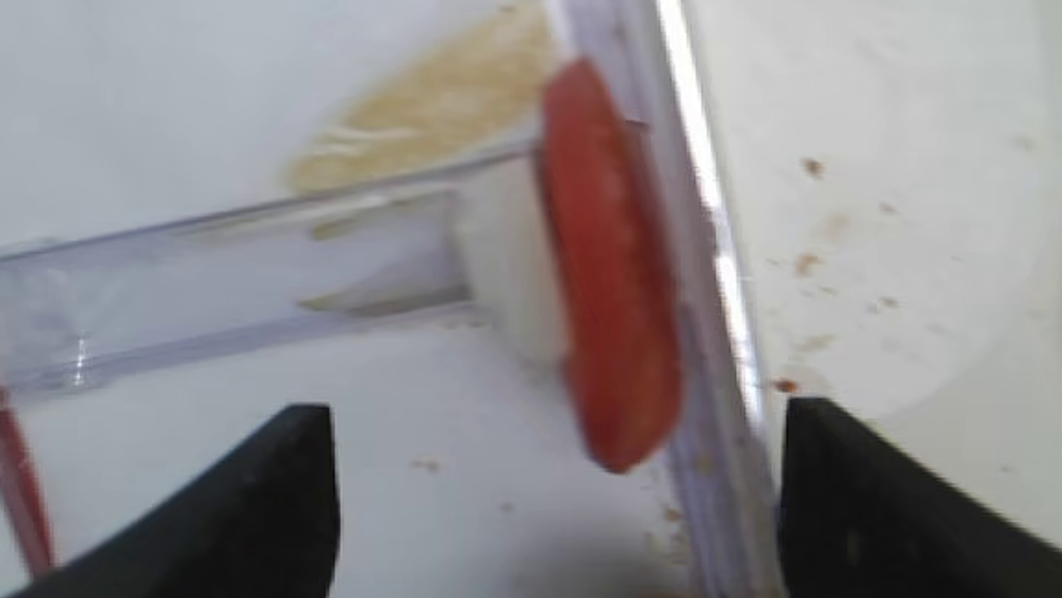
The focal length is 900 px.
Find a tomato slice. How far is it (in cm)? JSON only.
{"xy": [622, 360], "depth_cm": 17.4}
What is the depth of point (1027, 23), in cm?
21.3
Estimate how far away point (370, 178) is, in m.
0.218
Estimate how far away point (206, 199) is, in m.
0.218
